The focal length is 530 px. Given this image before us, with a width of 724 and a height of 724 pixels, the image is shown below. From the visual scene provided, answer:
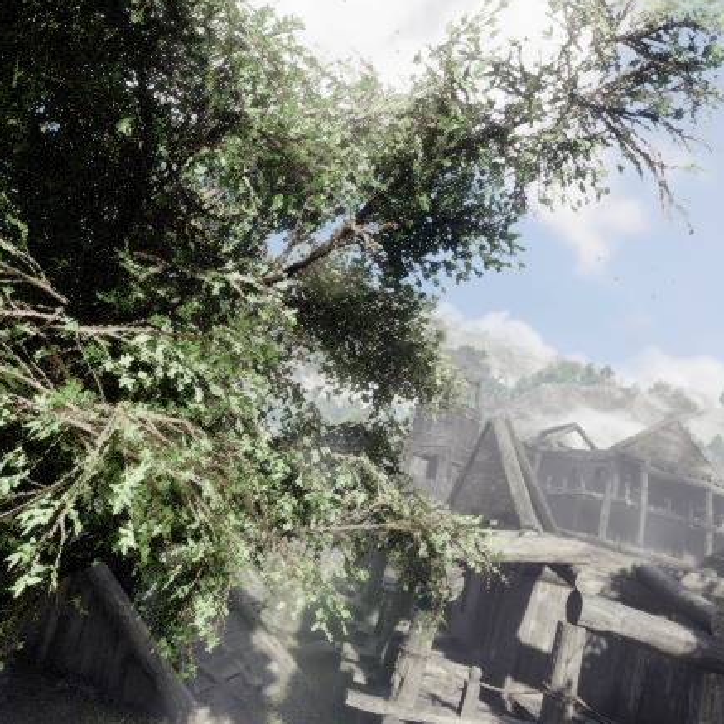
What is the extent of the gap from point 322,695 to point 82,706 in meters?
6.45

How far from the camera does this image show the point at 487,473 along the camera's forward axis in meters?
15.9

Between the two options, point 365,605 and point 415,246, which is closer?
point 415,246

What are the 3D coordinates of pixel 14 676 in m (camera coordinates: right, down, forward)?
(-8.41, 7.56, 12.41)

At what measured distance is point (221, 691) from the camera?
13217mm

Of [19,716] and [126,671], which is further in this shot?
[126,671]

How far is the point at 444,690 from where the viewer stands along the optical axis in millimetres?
10369

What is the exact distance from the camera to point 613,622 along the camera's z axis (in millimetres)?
8925

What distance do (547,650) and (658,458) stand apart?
1114 inches

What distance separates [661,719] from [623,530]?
946 inches

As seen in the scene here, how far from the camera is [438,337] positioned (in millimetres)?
7427

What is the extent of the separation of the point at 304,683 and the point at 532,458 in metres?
26.0

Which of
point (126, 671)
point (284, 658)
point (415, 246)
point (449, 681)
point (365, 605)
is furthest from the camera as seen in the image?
point (284, 658)

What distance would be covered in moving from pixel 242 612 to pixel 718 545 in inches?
1244

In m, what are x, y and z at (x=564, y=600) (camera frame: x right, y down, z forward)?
(4.07, 4.84, 11.14)

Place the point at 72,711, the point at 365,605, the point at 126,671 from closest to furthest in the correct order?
the point at 72,711, the point at 126,671, the point at 365,605

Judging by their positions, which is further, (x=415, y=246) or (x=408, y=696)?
(x=408, y=696)

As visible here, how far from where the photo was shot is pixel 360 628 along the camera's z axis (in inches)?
493

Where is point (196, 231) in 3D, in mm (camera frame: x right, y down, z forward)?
(-1344, -1057, 4175)

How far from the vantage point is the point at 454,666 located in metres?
11.1

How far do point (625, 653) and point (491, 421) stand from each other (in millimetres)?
7070

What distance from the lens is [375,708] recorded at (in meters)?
8.36

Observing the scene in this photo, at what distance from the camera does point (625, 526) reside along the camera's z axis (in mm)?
32527
